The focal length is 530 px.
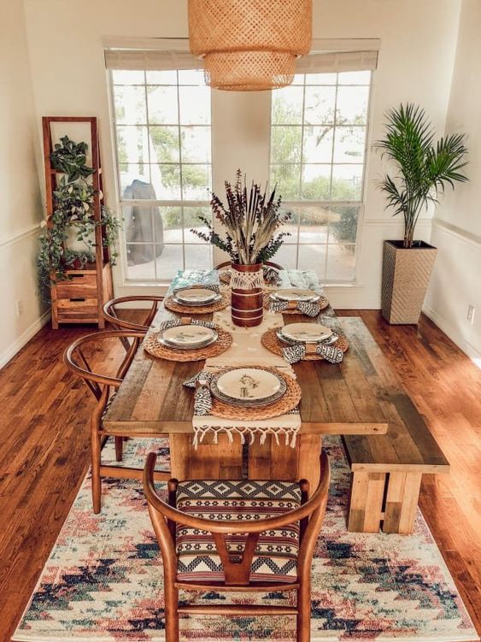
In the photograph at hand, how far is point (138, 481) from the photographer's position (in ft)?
8.50

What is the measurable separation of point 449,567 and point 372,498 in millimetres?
381

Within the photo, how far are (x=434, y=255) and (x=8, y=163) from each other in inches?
137

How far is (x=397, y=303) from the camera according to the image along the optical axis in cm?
466

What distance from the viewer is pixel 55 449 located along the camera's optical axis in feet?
9.36

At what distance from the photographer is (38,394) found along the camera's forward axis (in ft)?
11.3

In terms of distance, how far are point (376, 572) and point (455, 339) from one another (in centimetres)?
272

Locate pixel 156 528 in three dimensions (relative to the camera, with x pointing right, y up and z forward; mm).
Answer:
(-227, -563, 1438)

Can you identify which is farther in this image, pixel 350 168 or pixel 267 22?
pixel 350 168

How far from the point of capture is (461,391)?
3.53 metres

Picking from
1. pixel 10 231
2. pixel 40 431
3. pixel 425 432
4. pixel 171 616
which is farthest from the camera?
pixel 10 231

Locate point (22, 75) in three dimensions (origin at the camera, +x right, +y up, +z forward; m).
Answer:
(-1.74, 1.96, 4.24)

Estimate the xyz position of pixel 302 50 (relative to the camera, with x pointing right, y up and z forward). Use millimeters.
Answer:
(254, 1101, 2162)

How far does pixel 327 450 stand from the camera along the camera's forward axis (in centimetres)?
288

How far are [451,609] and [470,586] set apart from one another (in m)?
0.16

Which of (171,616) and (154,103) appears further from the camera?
(154,103)

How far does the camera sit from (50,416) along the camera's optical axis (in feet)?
10.4

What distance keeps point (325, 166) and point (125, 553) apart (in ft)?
12.3

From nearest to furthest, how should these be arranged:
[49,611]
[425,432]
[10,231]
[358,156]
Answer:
[49,611] → [425,432] → [10,231] → [358,156]

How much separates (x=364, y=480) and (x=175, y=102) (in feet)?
12.1

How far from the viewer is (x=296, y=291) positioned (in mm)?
2926

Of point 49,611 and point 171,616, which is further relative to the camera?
point 49,611

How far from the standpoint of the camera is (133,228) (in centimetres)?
502
